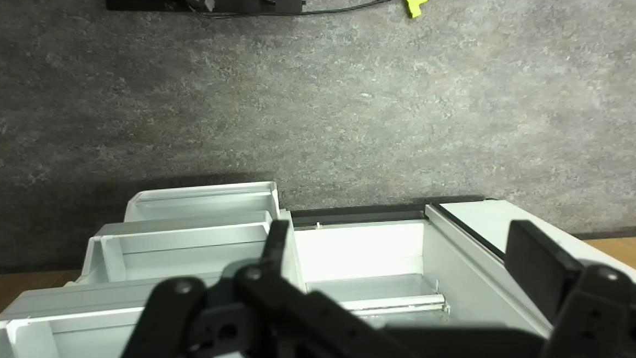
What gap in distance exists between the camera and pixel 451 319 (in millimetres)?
1216

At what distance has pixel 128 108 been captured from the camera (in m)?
1.407

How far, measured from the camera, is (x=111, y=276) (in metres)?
0.948

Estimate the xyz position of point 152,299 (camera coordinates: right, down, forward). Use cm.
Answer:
(-4.3, 3.1, 10.4)

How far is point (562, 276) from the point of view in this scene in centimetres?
12.4

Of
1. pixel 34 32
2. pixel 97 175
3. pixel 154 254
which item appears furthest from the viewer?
pixel 97 175

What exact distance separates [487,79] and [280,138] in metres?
0.783

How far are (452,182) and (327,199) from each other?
1.624ft

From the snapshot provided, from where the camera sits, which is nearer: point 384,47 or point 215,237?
point 215,237

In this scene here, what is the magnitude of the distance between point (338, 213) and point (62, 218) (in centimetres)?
105.8

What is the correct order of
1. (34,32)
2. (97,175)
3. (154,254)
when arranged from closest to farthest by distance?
1. (154,254)
2. (34,32)
3. (97,175)

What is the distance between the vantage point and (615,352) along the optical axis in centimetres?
8.0

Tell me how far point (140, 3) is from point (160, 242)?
0.783 metres

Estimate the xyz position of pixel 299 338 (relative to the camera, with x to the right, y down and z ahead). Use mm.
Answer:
(-4, 36, 89)

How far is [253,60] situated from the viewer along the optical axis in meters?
1.382

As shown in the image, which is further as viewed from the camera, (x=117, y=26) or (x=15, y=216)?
(x=15, y=216)

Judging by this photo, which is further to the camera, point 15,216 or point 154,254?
point 15,216

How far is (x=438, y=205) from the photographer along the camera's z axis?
1.458 metres

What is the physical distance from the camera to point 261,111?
1440 millimetres

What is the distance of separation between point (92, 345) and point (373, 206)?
109.0 cm

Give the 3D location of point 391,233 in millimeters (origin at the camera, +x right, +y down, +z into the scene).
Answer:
(268, 198, 1459)

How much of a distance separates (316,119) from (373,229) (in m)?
0.448

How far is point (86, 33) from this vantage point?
52.01 inches
